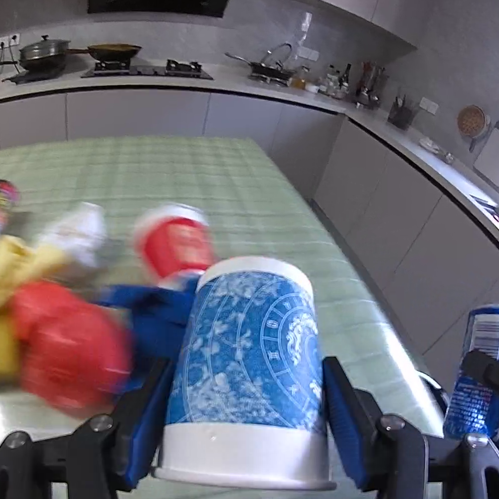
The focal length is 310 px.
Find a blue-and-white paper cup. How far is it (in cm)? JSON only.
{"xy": [248, 370], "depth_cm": 9.1}
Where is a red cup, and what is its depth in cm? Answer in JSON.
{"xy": [179, 243], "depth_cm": 25.2}
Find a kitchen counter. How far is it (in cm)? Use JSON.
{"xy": [103, 84], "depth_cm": 118.5}
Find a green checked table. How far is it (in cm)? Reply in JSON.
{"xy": [153, 174], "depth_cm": 44.0}
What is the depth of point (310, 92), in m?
1.797
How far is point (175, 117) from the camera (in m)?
1.437
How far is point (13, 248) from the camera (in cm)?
21.5
